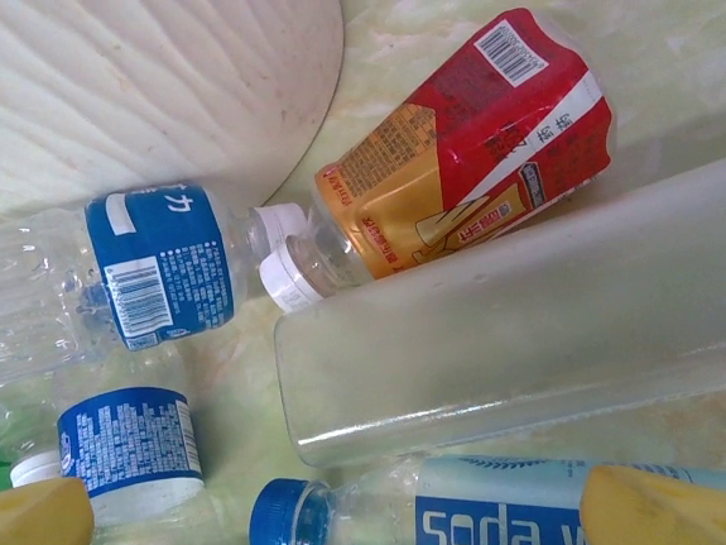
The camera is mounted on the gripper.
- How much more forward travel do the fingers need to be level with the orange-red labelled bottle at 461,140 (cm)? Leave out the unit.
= 9.3
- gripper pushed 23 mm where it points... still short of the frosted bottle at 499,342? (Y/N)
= Y
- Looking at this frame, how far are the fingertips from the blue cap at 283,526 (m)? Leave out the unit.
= 0.084
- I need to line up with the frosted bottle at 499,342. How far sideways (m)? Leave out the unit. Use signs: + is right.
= +0.047
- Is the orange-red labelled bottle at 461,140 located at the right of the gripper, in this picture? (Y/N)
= Y
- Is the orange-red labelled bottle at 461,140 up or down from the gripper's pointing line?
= up
